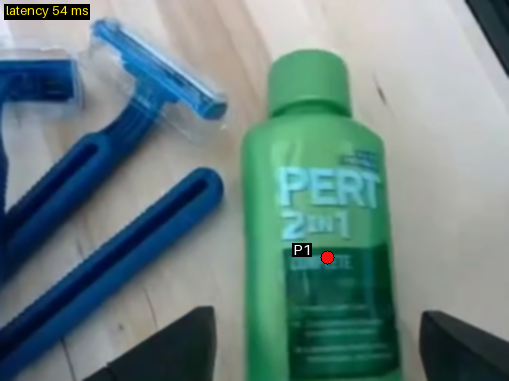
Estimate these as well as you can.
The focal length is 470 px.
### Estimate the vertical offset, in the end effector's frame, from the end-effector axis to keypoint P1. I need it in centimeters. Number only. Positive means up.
1.9

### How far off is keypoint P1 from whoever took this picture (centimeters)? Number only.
10.1

